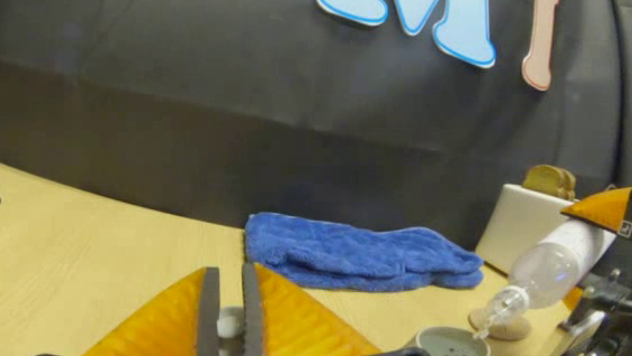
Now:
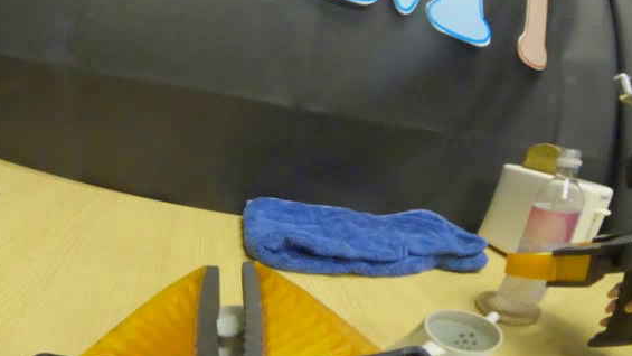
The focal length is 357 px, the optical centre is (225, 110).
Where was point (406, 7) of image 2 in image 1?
[413, 28]
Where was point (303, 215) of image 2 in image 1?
[304, 231]
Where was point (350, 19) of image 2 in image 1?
[357, 39]
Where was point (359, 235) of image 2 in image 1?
[358, 251]
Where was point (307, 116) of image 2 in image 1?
[311, 134]
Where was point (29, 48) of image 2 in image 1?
[40, 58]
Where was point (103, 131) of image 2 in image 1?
[111, 142]
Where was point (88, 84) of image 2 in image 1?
[98, 96]
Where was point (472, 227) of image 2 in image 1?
[469, 246]
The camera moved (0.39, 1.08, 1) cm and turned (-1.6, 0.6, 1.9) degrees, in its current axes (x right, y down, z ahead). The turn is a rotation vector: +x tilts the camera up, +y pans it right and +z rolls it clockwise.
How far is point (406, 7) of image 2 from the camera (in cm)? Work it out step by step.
Match in image 1: (413, 28)
Lens distortion: too large to triangulate
Depth ~ 52.2 cm
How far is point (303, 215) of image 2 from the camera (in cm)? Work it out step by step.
Match in image 1: (304, 231)
Lens distortion: too large to triangulate
Depth ~ 49.6 cm
